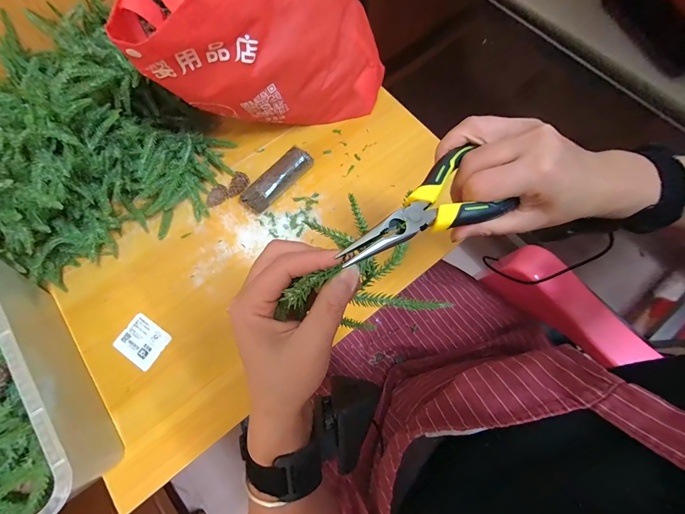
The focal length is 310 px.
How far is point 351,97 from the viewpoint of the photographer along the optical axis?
0.46 metres

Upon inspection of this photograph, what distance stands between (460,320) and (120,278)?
472 mm

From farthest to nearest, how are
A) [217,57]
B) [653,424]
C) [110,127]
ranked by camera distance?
[110,127] → [217,57] → [653,424]

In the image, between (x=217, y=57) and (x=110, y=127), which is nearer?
(x=217, y=57)

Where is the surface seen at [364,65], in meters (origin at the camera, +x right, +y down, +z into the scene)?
(0.032, -0.276, 0.448)

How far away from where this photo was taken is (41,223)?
36.6 cm

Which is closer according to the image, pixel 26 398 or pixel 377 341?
pixel 26 398

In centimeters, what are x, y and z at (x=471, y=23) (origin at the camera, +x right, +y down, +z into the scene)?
(24.1, -43.6, 57.9)

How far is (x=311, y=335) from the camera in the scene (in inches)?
7.05

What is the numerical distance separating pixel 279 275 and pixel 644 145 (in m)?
0.61

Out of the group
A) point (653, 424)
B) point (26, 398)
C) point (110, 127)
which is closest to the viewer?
point (653, 424)

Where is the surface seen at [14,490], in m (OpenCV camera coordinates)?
(-0.307, 0.219, 0.291)

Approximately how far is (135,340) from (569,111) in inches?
29.87

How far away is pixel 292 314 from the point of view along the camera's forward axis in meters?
0.19

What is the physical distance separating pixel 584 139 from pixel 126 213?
774mm

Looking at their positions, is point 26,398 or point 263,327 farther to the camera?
point 26,398

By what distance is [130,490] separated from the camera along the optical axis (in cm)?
33.4

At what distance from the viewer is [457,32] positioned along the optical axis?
0.62 metres

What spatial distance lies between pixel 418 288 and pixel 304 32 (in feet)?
1.18

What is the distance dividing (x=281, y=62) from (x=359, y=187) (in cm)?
18.2

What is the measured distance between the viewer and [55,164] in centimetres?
36.8

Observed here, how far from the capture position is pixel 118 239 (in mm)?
436

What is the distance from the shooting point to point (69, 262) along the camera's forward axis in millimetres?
424
